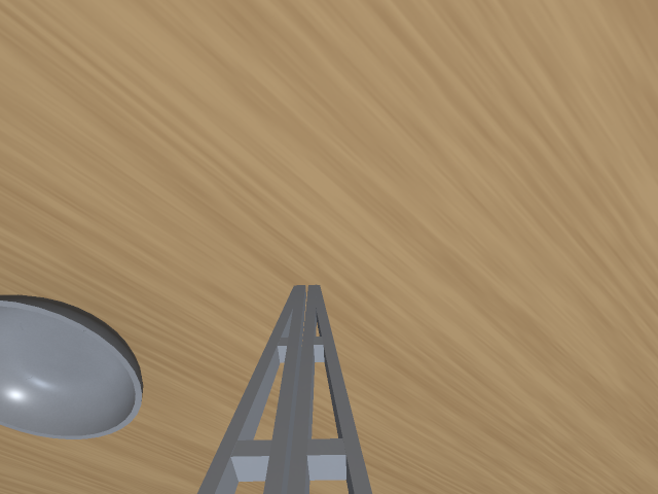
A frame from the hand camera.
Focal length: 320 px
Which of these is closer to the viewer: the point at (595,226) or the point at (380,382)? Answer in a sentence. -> From the camera's viewpoint, the closer of the point at (595,226) and the point at (380,382) is the point at (595,226).
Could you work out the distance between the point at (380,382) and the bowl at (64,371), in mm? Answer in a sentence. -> The real-world distance between the point at (380,382) and the bowl at (64,371) is approximately 171 mm.
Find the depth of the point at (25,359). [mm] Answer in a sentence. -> From the lens, the point at (25,359) is about 167 mm away.
